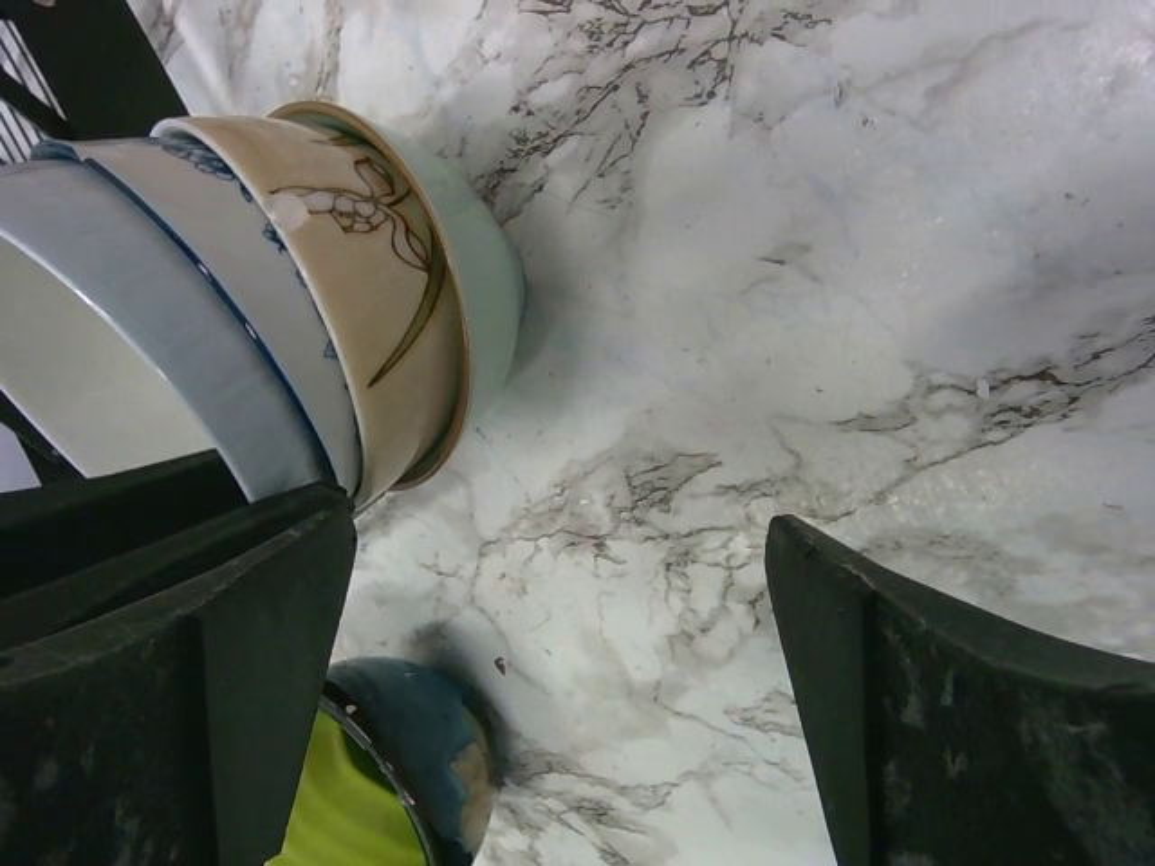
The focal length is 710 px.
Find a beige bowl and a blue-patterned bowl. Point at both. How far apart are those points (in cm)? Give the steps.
Beige bowl: at (351, 221), depth ~ 16.9 cm
Blue-patterned bowl: at (423, 726), depth ~ 31.0 cm
Offset in the image plane ~ 18.0 cm
Depth offset = 31.0 - 16.9 = 14.1 cm
Distance = sqrt(offset in the image plane**2 + depth offset**2) = sqrt(18.0**2 + 14.1**2) = 22.9 cm
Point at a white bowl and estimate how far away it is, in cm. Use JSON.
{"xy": [65, 217], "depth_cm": 13.9}
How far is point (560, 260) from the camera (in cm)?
23.9
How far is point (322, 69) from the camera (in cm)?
28.2
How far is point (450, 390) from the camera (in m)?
0.198
